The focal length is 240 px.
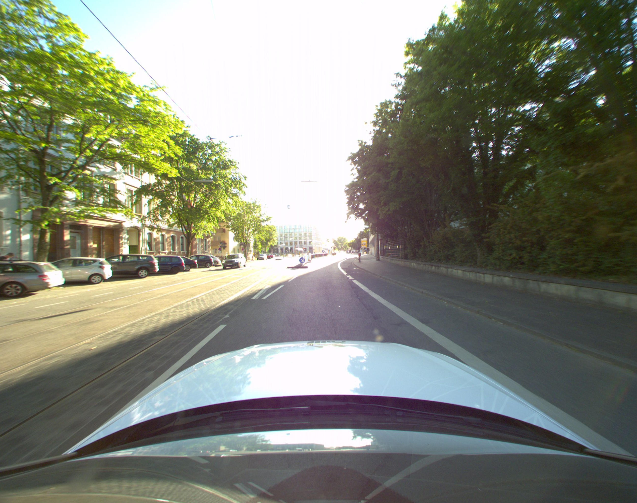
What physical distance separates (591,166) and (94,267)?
21.4 m

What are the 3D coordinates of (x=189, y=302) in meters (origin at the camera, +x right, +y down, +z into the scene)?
(-4.31, 1.66, 7.70)

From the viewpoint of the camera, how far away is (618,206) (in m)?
5.63

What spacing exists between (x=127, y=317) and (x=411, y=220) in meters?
20.2

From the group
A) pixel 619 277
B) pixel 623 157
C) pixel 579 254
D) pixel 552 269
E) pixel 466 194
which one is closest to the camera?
pixel 623 157

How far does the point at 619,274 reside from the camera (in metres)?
5.97

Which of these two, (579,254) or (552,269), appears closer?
(579,254)

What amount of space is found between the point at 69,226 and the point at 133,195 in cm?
474

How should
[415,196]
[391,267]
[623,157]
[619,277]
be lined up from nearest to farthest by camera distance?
[623,157], [619,277], [415,196], [391,267]

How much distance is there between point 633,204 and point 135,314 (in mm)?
12210

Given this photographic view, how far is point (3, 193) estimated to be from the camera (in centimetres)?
1391

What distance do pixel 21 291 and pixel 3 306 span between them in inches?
68.7

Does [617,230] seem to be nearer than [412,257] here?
Yes

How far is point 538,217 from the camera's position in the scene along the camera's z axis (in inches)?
275

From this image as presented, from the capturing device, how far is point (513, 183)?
11.0 meters

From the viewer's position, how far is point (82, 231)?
19.0 metres

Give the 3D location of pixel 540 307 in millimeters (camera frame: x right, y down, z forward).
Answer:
(5240, 1378, 5751)

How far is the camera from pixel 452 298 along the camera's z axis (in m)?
7.33

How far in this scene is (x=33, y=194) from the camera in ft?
50.6

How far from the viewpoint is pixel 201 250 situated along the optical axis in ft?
118

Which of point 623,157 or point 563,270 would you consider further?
point 563,270

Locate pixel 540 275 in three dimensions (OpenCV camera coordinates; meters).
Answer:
(6.72, 0.77, 7.37)

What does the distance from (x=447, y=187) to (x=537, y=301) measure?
647cm
